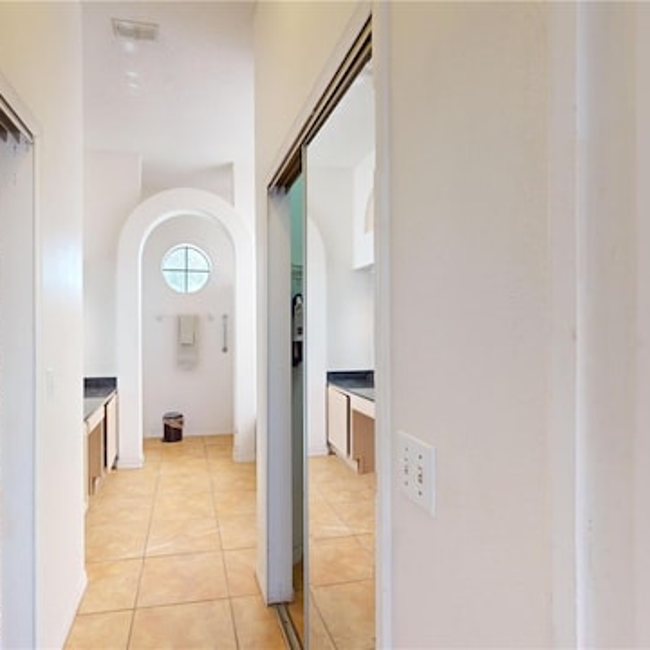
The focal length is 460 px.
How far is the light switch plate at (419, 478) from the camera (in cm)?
81.7
